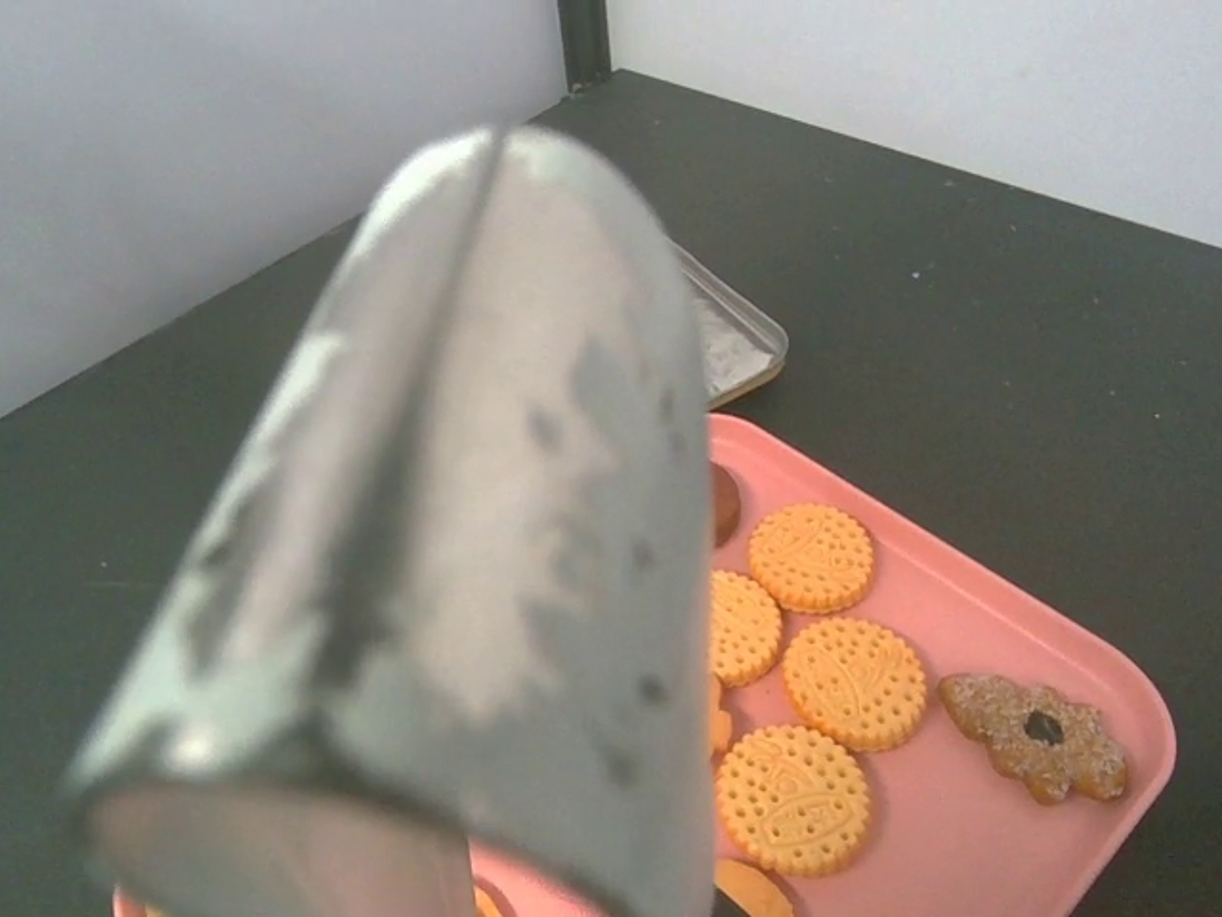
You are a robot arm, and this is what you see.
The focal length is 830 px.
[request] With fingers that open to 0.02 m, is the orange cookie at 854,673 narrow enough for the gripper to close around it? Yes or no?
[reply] no
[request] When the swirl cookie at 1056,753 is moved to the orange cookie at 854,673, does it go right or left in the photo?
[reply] left
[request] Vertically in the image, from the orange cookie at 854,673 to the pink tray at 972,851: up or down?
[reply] down
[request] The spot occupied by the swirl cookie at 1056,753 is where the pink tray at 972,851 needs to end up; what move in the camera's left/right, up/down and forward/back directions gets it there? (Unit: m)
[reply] 0.030 to the right, 0.027 up, 0.007 forward
